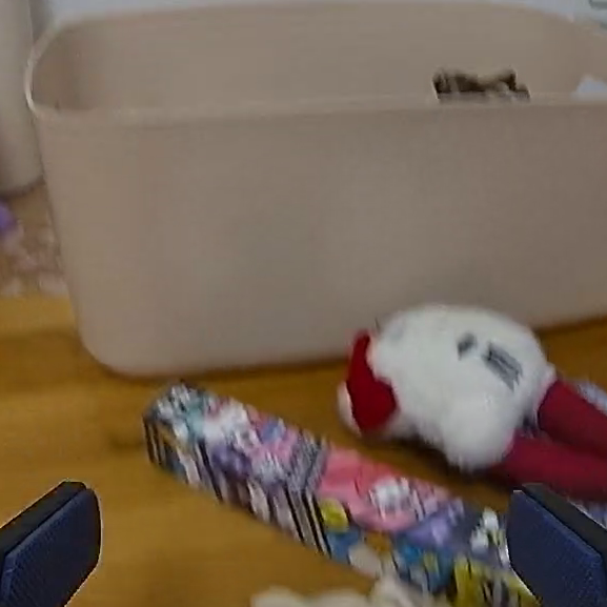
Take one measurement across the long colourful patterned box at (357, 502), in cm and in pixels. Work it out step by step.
Actual size ~ 3.2 cm
Endpoints: (331, 558), (375, 467)
Size in pixels = sqrt((375 - 331)**2 + (558 - 467)**2) = 101 px
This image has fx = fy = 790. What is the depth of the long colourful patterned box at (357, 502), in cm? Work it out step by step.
Depth = focal length * actual size / size in pixels = 790 * 3.2 / 101 = 25.0 cm
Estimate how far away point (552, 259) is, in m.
0.319
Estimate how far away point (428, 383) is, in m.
0.253
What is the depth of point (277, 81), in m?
0.448
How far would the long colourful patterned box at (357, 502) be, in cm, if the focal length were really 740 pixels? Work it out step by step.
Depth = focal length * actual size / size in pixels = 740 * 3.2 / 101 = 23.4 cm
